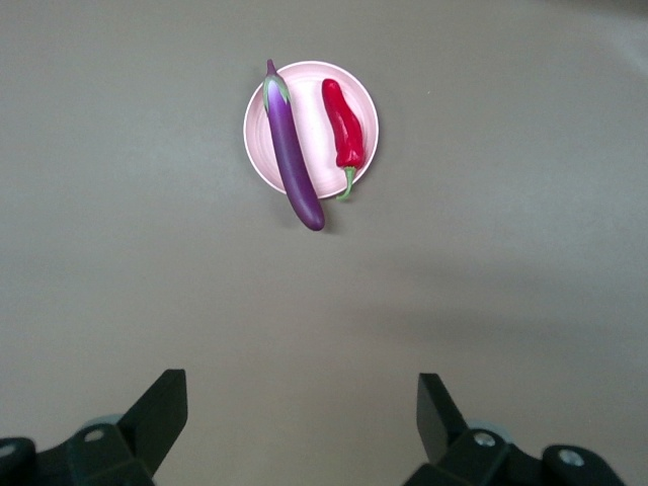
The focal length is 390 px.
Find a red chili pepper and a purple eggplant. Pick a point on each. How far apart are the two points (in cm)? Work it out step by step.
Red chili pepper: at (344, 127), depth ≈ 55.8 cm
Purple eggplant: at (292, 152), depth ≈ 54.9 cm
Difference across the image ≈ 8.3 cm
Depth difference = 55.8 − 54.9 = 0.9 cm
Distance = √(difference across the image² + depth difference²) = √(8.3² + 0.9²) = 8.3 cm
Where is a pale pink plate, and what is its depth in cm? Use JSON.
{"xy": [309, 81], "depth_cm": 58.4}
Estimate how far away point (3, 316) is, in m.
0.639
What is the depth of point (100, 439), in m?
0.102
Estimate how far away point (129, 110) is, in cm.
60.4
